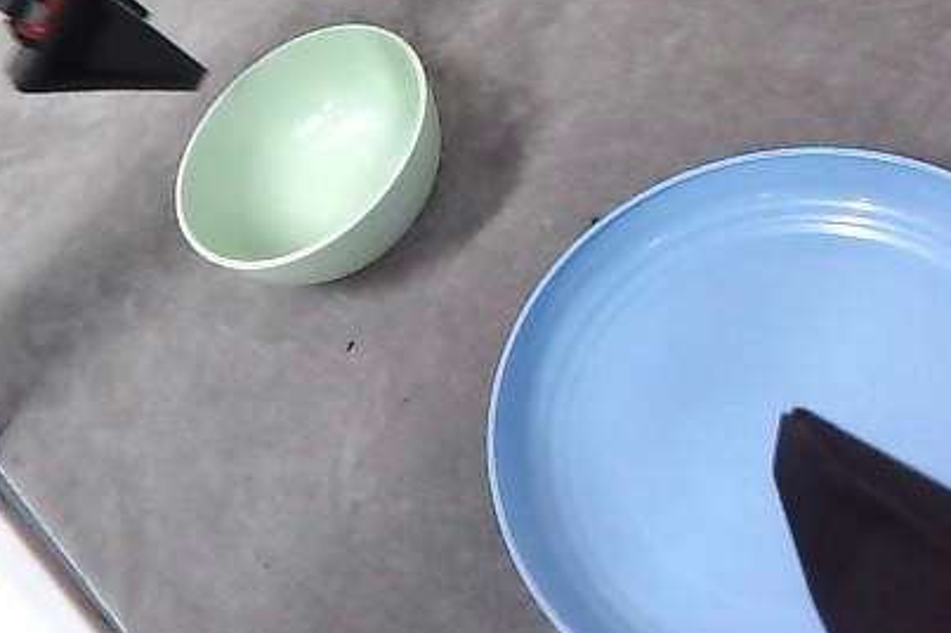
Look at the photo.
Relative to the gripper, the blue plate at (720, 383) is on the right.
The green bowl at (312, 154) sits 17 in from the gripper's fingertips.
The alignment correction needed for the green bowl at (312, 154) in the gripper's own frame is 1 in left and 4 in down.
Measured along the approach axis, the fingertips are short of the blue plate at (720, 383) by 9 in.
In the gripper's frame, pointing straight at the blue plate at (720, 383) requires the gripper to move down.
